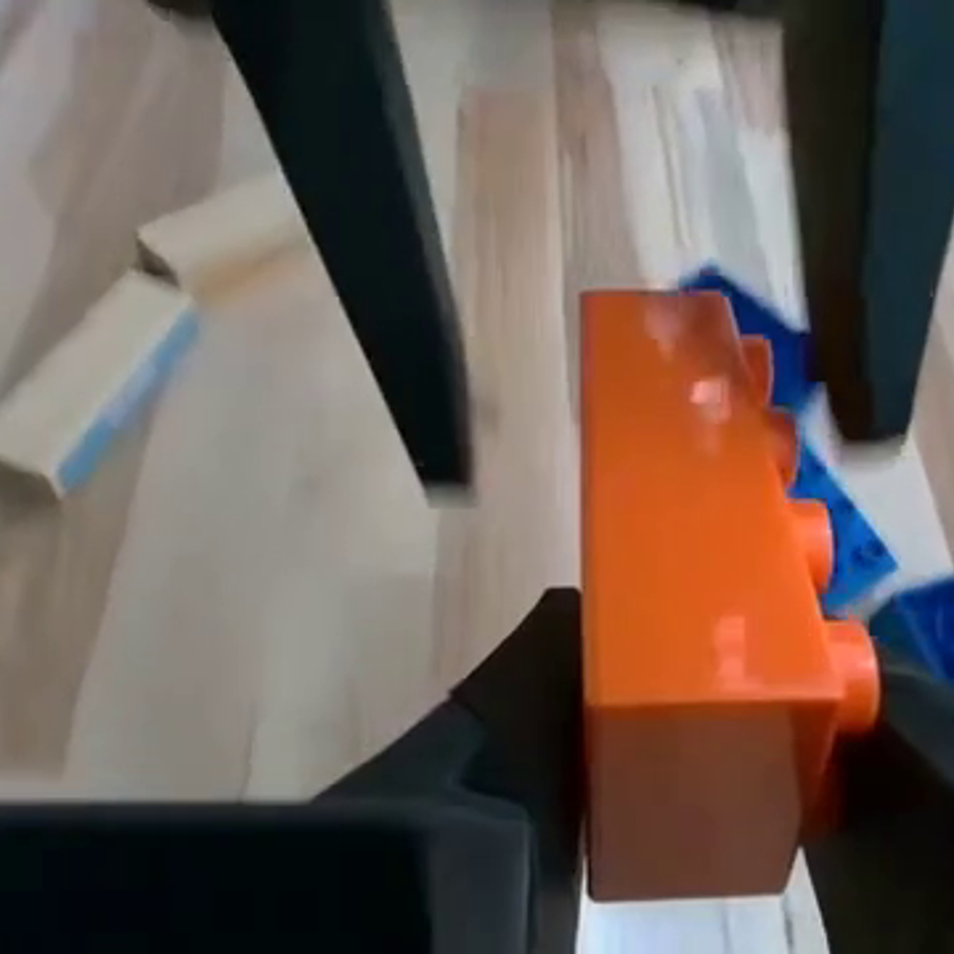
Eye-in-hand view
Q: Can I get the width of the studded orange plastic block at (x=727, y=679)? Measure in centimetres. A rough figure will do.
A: 2 centimetres
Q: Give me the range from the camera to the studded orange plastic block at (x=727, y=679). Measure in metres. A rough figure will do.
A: 0.07 metres
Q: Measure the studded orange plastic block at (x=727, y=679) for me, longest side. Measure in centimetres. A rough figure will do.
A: 7 centimetres
